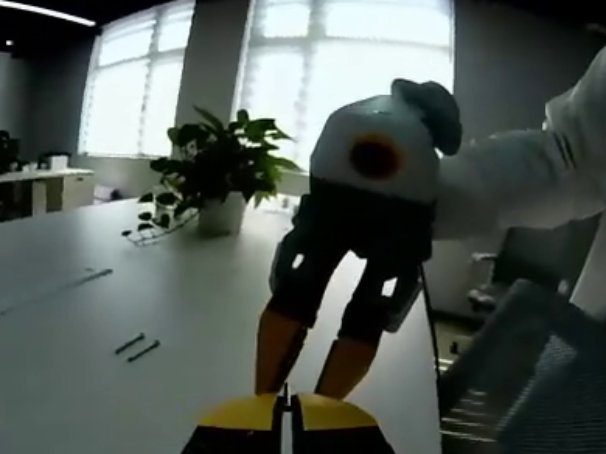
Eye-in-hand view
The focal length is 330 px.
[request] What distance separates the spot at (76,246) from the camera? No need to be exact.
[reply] around 64 cm
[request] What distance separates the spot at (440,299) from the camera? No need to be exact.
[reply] around 240 cm
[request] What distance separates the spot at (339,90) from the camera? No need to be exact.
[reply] around 249 cm
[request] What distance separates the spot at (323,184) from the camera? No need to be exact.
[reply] around 19 cm
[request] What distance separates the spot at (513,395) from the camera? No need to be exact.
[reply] around 25 cm
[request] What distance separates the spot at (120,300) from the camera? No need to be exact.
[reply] around 44 cm
